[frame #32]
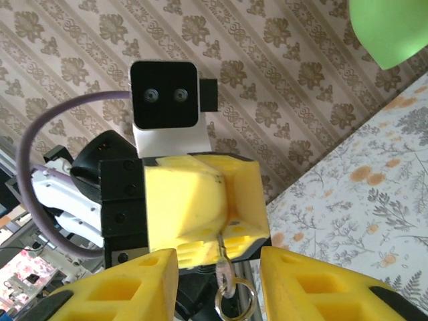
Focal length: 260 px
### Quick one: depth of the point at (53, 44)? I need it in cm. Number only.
63.6

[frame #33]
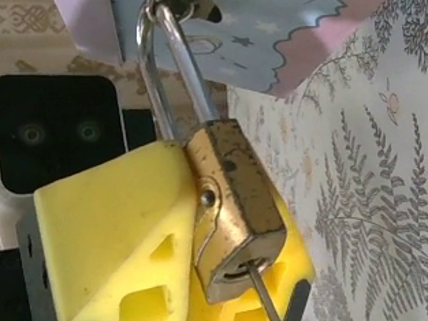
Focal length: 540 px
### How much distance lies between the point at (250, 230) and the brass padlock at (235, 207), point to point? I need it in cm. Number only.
0.5

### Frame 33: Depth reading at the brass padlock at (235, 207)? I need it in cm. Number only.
9.5

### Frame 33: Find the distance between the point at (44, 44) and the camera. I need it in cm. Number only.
67.5

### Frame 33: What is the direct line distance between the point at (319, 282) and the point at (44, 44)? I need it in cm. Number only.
49.5

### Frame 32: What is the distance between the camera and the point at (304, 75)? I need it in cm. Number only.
65.0

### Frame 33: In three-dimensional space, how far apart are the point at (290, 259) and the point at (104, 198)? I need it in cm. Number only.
4.3

